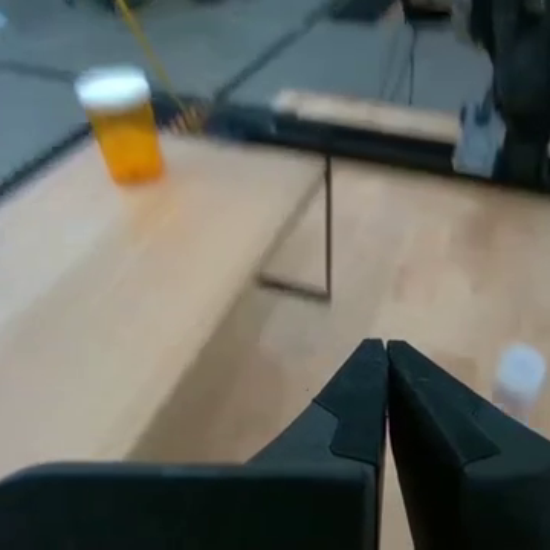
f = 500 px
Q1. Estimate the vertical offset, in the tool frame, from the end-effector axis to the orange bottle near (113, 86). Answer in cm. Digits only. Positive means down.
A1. -6.5

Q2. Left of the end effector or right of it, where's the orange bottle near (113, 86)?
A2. left

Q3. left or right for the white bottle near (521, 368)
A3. right

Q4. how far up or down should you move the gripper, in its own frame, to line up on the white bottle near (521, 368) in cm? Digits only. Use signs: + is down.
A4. +12.6

